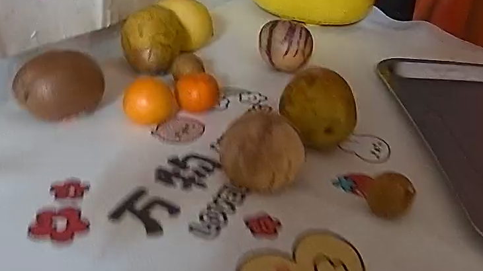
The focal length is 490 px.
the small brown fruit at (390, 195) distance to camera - 24.9 centimeters.
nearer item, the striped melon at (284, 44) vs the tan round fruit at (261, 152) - The tan round fruit.
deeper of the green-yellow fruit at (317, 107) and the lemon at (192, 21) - The lemon.
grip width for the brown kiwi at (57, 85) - 6.3 centimeters.
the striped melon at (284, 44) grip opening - 4.9 centimeters.
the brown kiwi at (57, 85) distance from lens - 31.3 centimeters.
